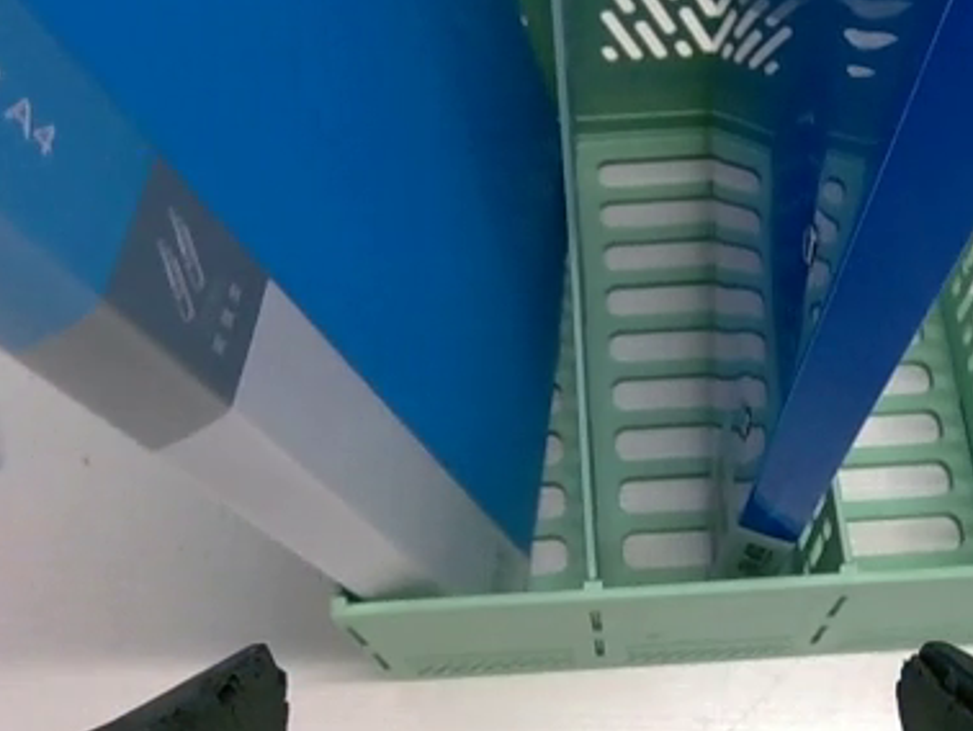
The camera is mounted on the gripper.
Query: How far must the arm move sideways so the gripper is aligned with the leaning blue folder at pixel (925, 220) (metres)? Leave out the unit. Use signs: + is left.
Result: -0.06
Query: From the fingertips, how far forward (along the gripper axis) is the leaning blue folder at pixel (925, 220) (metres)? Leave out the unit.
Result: 0.06
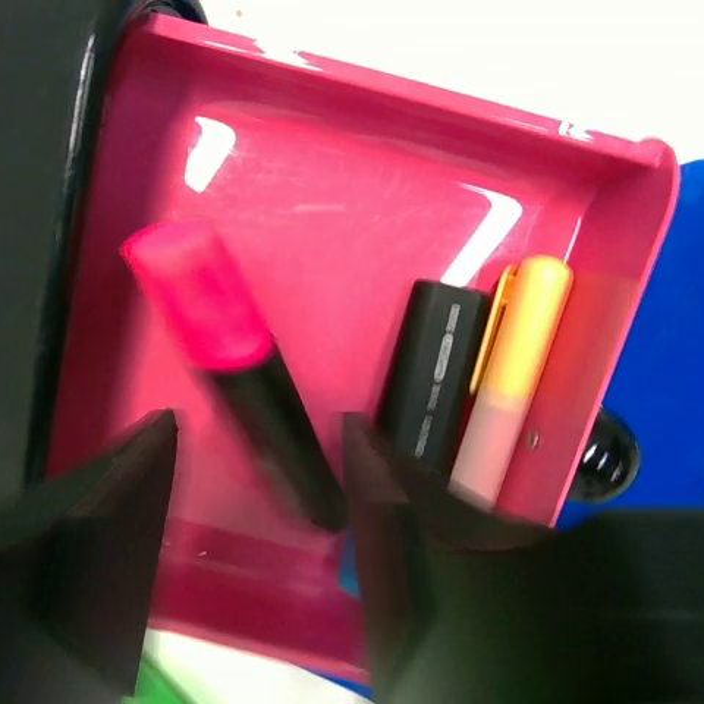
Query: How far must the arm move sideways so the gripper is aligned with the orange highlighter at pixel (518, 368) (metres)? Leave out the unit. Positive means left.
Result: -0.07
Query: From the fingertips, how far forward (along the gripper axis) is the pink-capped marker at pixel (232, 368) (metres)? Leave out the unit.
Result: 0.01
